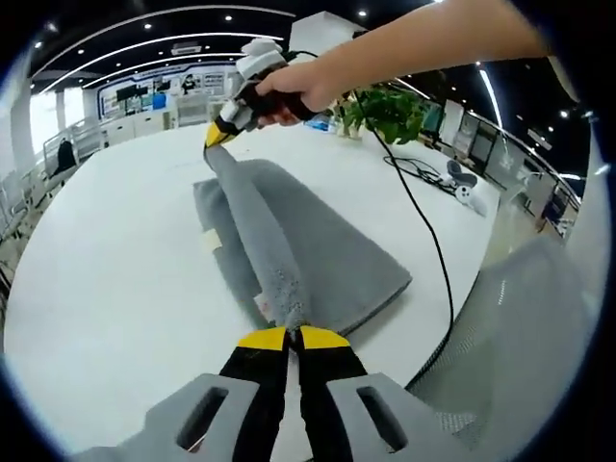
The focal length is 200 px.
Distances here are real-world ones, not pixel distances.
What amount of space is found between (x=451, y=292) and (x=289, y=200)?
0.284 meters

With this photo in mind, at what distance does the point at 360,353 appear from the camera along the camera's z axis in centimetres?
16.2

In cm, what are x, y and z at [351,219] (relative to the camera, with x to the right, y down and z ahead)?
(8.2, -2.5, 32.9)

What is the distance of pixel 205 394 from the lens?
0.045 meters

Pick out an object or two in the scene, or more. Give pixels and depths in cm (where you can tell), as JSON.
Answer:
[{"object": "white worktop", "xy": [107, 279]}, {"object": "grey towel", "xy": [308, 245], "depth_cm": 23.8}]

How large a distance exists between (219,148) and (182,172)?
0.182 meters

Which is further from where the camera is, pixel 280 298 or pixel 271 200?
pixel 271 200

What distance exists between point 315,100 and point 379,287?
0.786ft

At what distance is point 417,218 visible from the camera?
14.72 inches

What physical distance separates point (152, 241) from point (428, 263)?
406 mm

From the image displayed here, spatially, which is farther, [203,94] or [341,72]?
[203,94]

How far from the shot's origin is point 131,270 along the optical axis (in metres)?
0.183

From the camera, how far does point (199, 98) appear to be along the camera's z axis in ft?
6.174

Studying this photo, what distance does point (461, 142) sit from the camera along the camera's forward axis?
437.8 centimetres

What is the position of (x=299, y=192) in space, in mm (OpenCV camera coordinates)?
(-3, -68, 325)

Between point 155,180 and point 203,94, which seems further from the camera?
point 203,94

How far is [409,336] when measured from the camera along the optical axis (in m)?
0.178

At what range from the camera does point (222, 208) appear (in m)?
0.292
